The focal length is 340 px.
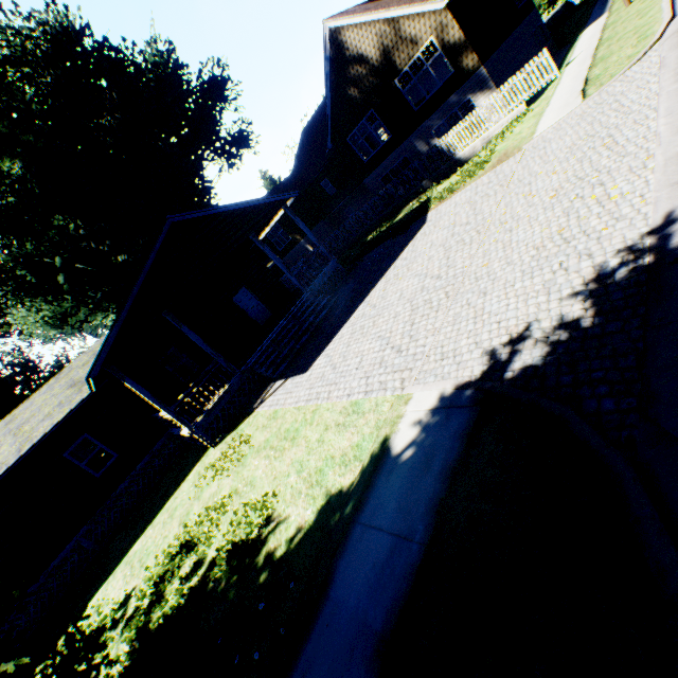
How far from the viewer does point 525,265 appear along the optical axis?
5.80 m

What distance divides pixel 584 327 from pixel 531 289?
137 cm

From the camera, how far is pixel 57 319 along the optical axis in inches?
1144

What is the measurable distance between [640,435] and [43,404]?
19993mm

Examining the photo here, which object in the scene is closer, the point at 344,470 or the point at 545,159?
the point at 344,470

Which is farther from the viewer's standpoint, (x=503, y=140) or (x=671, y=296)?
(x=503, y=140)

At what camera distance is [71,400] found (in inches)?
535

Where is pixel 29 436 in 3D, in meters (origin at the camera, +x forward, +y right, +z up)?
(12.84, -11.74, -3.71)

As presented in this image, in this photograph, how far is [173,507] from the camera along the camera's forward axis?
34.8 feet

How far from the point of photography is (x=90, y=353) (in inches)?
704

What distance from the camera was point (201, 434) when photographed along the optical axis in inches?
465

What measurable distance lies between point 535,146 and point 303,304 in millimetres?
10067

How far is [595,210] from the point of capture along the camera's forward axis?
5496 millimetres

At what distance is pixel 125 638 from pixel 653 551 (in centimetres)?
889

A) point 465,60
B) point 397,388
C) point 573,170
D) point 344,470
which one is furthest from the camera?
point 465,60

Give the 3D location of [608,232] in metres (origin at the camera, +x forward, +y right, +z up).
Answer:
(4.90, 3.90, 1.54)

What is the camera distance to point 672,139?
542 centimetres

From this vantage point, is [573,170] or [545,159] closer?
[573,170]

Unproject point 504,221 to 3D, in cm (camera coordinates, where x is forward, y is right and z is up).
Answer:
(786, 384, 271)

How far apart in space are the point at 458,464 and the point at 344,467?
2.23m

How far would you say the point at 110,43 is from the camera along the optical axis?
82.6ft

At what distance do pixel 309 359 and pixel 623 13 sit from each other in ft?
63.6

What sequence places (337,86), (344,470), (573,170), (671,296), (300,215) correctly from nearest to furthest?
(671,296), (344,470), (573,170), (337,86), (300,215)
